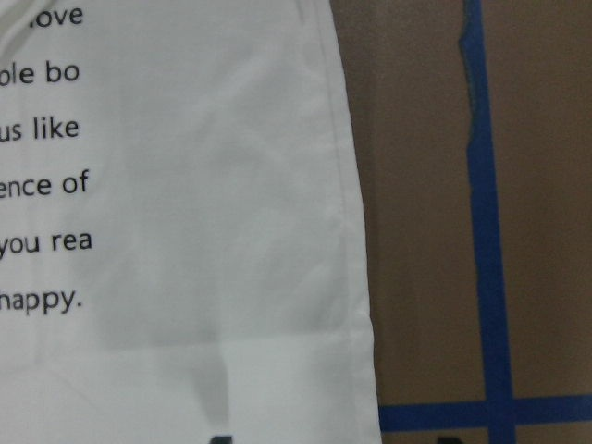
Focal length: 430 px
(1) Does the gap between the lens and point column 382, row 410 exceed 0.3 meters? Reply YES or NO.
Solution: NO
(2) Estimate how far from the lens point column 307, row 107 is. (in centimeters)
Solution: 16.4 centimeters
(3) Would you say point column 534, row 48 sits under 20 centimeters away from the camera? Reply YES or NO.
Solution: YES
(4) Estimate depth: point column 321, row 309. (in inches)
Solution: 6.4 inches
